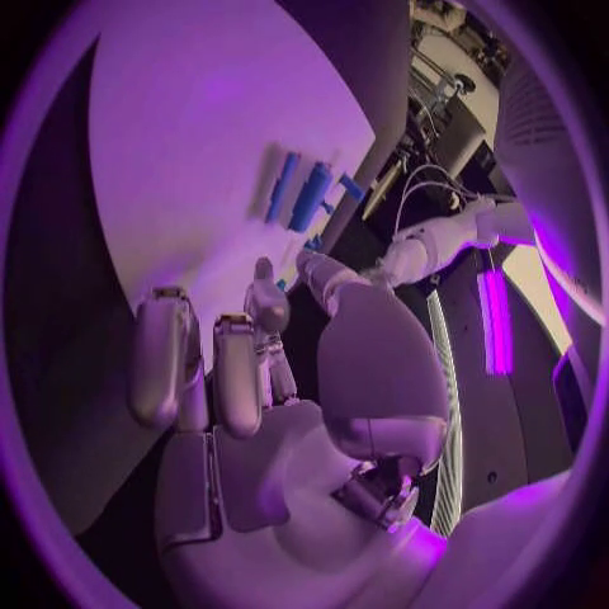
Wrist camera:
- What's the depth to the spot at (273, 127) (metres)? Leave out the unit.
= 0.093
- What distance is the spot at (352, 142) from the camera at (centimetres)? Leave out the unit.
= 20.3
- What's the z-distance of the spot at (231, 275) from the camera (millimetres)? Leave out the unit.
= 174
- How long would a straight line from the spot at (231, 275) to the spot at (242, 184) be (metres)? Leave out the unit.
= 0.087
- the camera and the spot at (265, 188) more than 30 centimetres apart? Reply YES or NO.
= NO
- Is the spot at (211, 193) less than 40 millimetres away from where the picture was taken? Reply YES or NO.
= NO
